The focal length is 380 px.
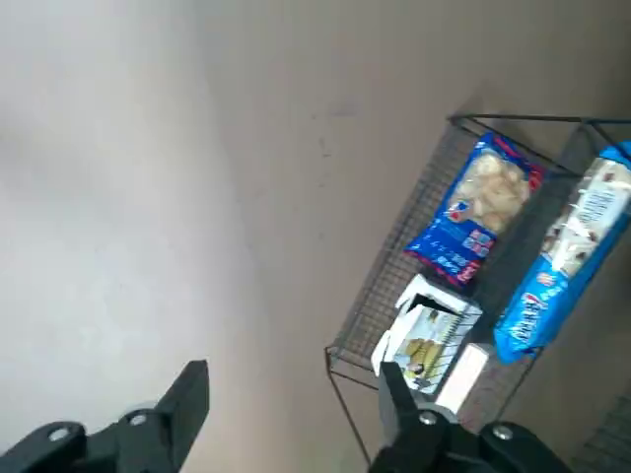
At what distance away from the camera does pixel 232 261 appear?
0.575 metres

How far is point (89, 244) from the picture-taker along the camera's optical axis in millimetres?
566

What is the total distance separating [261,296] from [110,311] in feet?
0.777

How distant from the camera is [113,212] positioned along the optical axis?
55.6cm

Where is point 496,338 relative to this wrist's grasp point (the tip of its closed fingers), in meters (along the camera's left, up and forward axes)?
(-0.196, -0.050, 0.240)

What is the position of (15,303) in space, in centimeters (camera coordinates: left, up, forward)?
(46.5, -10.0, 58.4)

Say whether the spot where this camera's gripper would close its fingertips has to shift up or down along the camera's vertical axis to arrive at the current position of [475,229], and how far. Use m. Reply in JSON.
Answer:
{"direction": "up", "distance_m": 0.067}

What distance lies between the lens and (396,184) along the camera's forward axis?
553 millimetres

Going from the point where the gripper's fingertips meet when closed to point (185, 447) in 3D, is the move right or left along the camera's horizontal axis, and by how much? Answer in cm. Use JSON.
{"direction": "left", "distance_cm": 3.3}

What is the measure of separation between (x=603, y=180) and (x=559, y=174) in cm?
20.8

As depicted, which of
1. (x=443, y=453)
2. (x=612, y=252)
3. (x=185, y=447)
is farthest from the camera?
(x=612, y=252)

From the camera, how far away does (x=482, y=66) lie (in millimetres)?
519

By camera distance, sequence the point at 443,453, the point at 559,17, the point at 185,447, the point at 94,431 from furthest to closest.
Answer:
the point at 94,431 > the point at 559,17 > the point at 185,447 > the point at 443,453

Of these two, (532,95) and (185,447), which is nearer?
(185,447)

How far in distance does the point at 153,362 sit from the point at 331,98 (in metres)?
0.491

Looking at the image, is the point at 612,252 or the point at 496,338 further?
the point at 612,252

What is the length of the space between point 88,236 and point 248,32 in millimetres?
373

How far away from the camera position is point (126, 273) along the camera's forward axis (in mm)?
577

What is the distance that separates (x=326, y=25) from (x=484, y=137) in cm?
25.7

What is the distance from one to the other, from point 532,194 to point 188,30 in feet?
1.713

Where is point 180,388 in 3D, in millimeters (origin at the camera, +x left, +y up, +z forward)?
(43, -48, 120)

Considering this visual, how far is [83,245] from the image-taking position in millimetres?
566

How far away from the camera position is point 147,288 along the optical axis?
0.582 metres

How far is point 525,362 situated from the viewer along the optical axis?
0.447 meters

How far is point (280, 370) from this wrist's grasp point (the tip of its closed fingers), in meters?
0.489

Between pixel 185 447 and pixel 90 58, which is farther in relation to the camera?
pixel 90 58

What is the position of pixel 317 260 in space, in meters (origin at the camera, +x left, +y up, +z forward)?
(-0.002, -0.034, 0.576)
